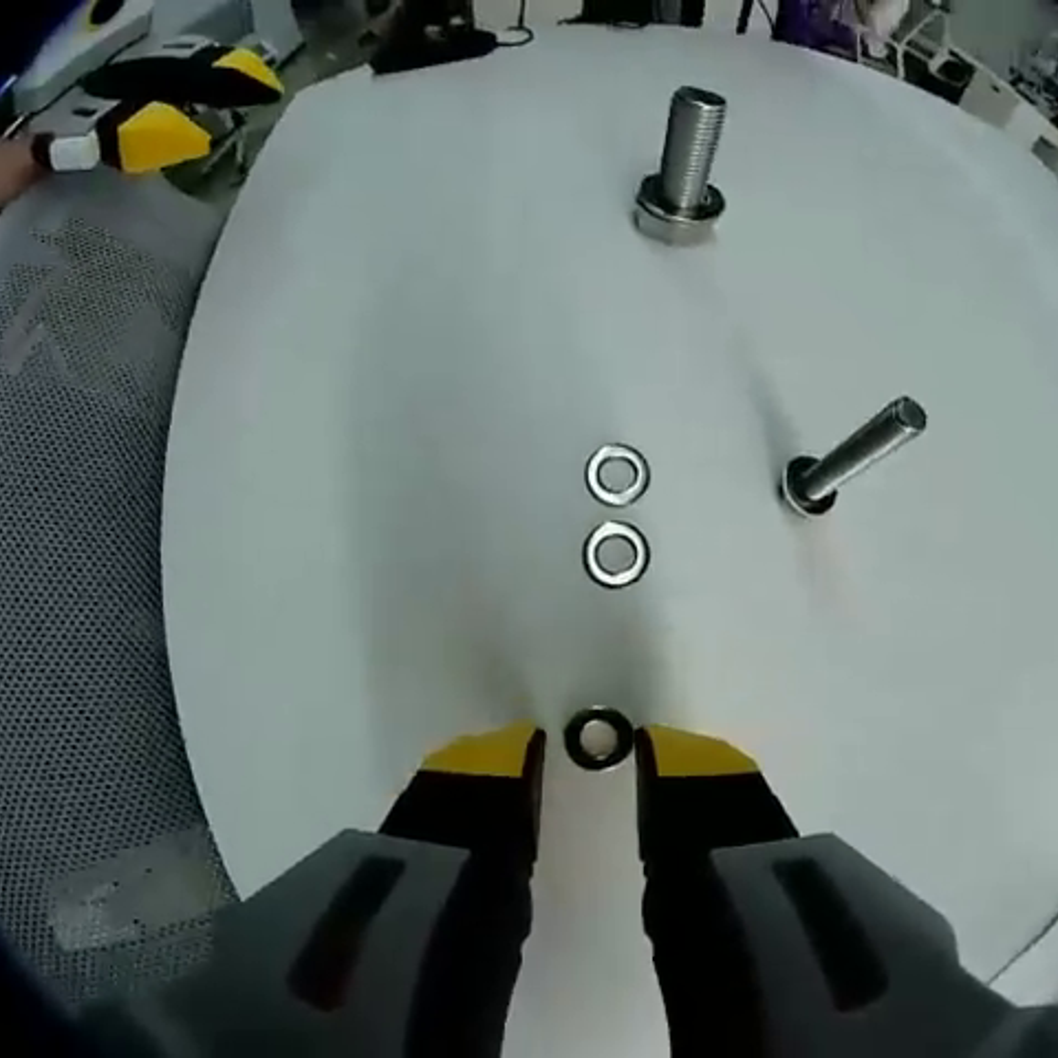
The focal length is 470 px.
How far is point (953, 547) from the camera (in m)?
0.14
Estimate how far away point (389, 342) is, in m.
0.16
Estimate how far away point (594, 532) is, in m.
0.14
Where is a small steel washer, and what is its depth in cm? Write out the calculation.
Location: (616, 452)
Edge pixels: (587, 474), (649, 474)
Apparent size = 649 - 587 = 62 px
Physical size ~ 1.9 cm
Depth = focal length * physical size / apparent size = 470 * 1.9 / 62 = 14.4 cm
